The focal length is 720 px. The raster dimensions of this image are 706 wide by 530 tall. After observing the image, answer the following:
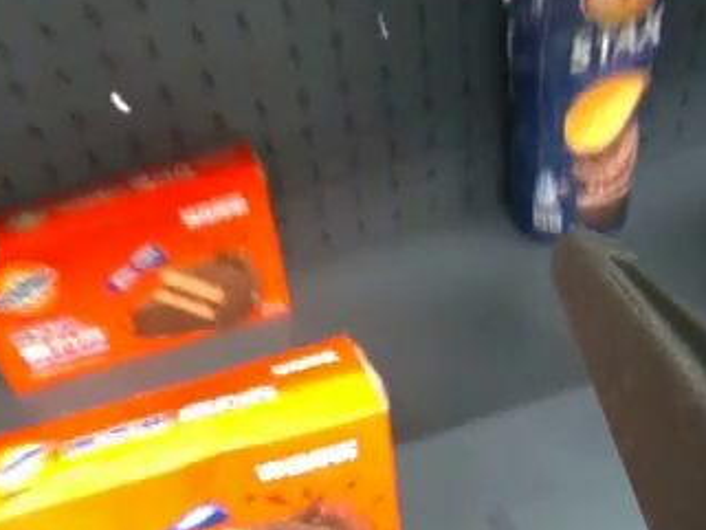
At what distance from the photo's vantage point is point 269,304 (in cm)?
43.6

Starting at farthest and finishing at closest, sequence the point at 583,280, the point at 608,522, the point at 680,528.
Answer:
the point at 608,522
the point at 583,280
the point at 680,528

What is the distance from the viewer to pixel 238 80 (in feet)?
1.297

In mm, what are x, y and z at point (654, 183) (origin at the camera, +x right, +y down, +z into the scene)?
(198, -54, 534)

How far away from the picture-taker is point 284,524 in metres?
0.263

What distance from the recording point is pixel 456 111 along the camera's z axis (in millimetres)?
454

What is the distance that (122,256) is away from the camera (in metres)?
0.378

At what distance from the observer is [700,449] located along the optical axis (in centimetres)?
9.4

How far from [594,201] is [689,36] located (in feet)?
0.477

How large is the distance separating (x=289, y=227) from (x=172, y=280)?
0.297 feet

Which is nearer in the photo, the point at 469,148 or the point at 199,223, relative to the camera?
the point at 199,223

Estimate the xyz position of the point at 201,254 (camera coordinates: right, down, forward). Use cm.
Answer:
(-8.4, -0.6, 39.6)

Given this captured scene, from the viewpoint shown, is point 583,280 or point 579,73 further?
point 579,73

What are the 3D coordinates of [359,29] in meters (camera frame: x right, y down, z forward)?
(0.002, -0.128, 0.406)

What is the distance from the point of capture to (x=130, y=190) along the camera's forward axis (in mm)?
379

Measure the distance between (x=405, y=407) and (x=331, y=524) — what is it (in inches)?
4.51

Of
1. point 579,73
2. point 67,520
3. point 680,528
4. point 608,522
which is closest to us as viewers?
point 680,528

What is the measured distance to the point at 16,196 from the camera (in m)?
0.382

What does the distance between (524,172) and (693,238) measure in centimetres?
12.2

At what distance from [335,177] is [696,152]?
270 mm

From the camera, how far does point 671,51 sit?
1.679 feet

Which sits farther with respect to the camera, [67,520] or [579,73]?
[579,73]

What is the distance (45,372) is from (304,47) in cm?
23.9
